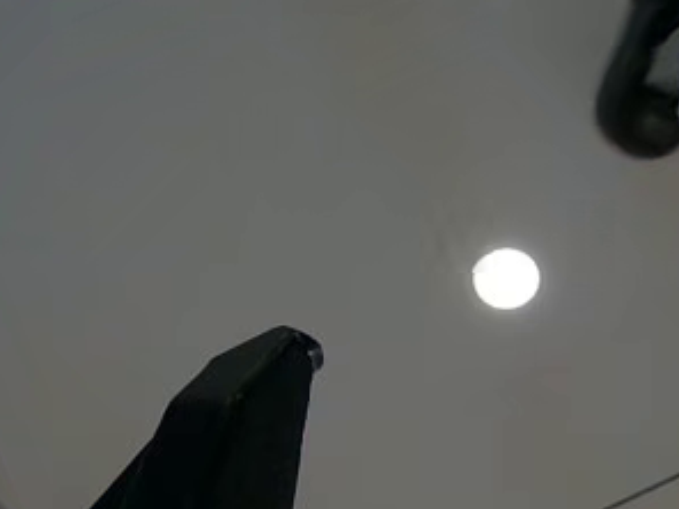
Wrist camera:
Give me the depth of the spot at (570, 81). (Unit: inches) Leave out the unit.
=> 22
Work out how far the spot at (563, 260) is from the camera's viewpoint. (Unit: inches) Leave out the unit.
=> 23
The spot at (258, 354) or the spot at (602, 5), farther from camera?
=> spot at (602, 5)
